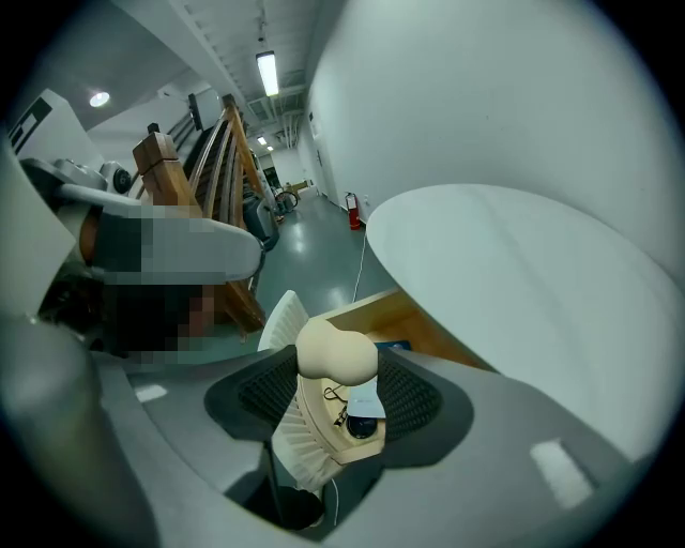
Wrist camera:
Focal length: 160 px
Taking depth into account, what's the distance between point (453, 195) and point (467, 249)? distance from point (453, 195) to point (467, 249) is roughly 0.7 feet
From where this photo was taken, how far away is point (238, 340)? Along the camera's viewing axis, point (238, 340) is 3.5 feet out.
Can you tell how far point (293, 257) is from the camera? The image puts point (293, 257) at a depth of 6.0 feet.
